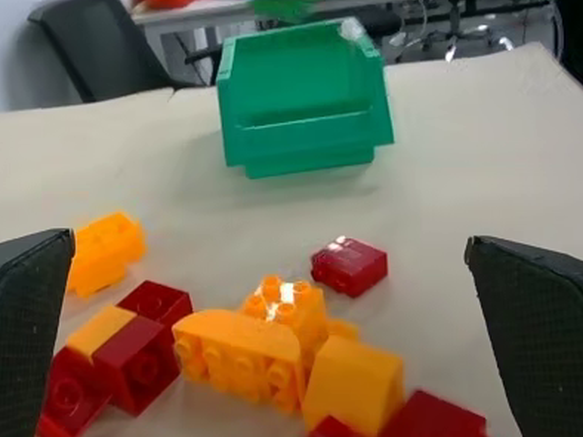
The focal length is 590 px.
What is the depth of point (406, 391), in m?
0.239
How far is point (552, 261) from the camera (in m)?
0.083
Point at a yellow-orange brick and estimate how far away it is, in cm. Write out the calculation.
Location: (357, 381)
Edge pixels: (311, 379), (401, 403)
Span in pixels = √((401 − 311)² + (403 − 379)²) = 93 px
Physical span ≈ 3.5 cm
Depth = focal length × physical span / span in pixels = 590 × 3.5 / 93 = 22.2 cm
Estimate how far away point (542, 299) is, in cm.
7.9
